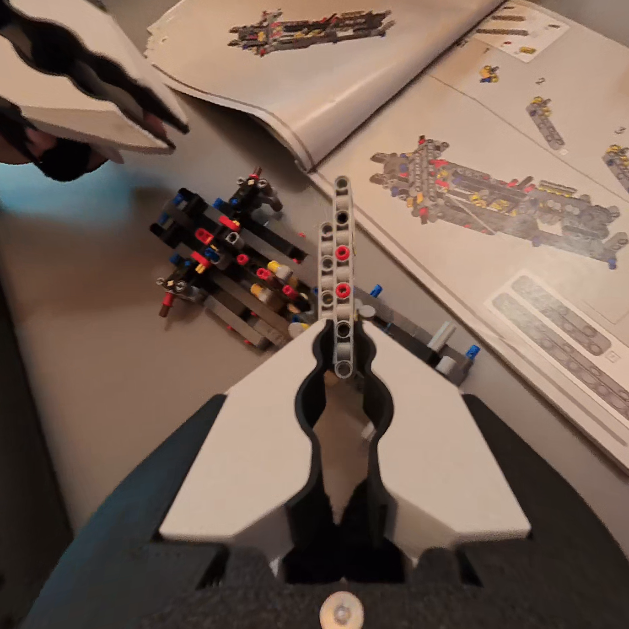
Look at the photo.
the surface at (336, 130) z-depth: 260 mm
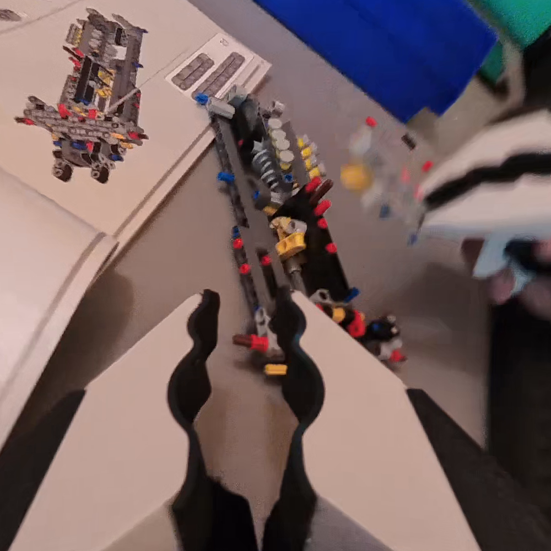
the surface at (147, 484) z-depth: 68 mm
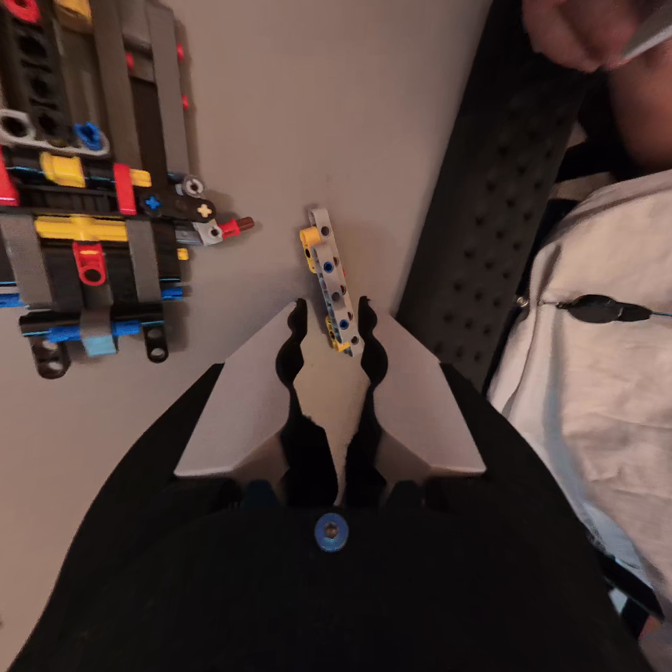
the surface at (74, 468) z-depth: 124 mm
